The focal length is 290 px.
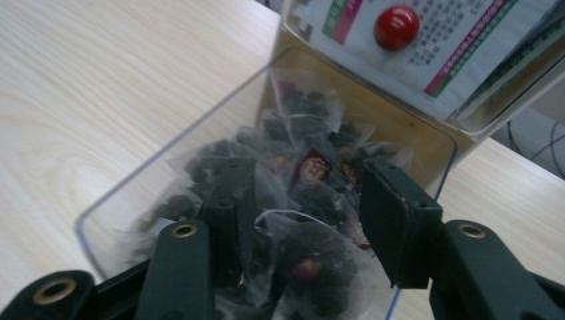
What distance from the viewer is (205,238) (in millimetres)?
64

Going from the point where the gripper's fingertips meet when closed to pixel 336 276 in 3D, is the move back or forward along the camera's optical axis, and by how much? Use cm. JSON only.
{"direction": "forward", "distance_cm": 1.8}

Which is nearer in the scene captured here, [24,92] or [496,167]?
[24,92]

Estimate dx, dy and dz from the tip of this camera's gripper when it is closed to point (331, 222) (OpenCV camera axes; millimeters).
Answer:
(18, 27, 44)

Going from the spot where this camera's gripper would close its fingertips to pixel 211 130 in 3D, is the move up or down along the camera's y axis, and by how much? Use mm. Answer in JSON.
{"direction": "up", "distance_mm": 22}

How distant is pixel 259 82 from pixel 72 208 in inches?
5.30

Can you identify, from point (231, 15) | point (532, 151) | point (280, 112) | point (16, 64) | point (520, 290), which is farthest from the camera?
point (532, 151)

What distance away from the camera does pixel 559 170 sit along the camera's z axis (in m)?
1.517

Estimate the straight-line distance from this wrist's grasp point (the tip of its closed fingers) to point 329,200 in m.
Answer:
0.050

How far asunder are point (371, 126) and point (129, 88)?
0.200 meters

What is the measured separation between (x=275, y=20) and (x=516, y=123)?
6.381 feet

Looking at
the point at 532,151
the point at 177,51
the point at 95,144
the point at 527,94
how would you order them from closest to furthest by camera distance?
the point at 527,94 < the point at 95,144 < the point at 177,51 < the point at 532,151

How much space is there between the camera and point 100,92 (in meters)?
0.234

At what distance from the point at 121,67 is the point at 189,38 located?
0.086 metres

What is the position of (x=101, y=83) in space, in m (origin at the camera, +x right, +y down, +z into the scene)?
(-0.151, -0.064, 0.241)

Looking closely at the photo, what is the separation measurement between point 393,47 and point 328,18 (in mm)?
37

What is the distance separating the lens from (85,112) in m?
0.218

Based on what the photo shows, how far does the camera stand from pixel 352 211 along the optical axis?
0.160 metres

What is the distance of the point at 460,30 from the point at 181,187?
0.463 ft

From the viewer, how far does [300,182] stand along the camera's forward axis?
15.5 centimetres

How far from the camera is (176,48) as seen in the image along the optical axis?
29.7cm

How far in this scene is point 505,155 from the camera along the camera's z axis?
1.101 ft

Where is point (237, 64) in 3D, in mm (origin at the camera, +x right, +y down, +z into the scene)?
(-47, -100, 306)

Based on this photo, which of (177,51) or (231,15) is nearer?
(177,51)

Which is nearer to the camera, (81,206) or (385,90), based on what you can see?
(385,90)

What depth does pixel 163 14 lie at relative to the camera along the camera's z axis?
0.329 metres

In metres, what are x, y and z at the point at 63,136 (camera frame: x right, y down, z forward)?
(-0.153, -0.016, 0.201)
